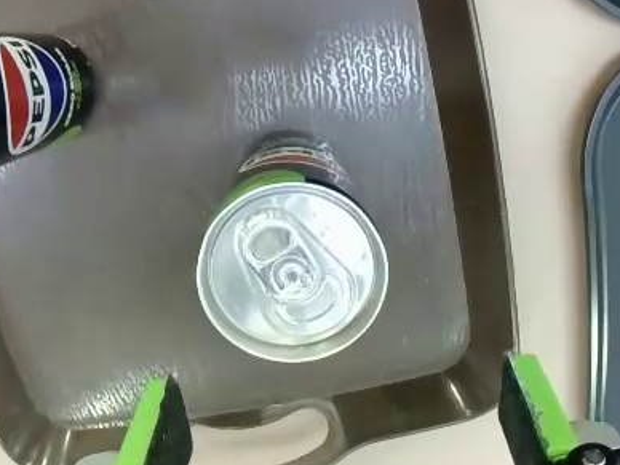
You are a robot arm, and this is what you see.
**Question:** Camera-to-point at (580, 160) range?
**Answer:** Roughly 27.0 cm from the viewpoint.

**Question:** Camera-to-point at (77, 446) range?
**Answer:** Roughly 30.5 cm from the viewpoint.

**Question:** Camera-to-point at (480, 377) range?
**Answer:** Roughly 29.2 cm from the viewpoint.

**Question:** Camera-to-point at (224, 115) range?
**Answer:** Roughly 25.8 cm from the viewpoint.

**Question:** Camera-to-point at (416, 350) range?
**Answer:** Roughly 29.6 cm from the viewpoint.

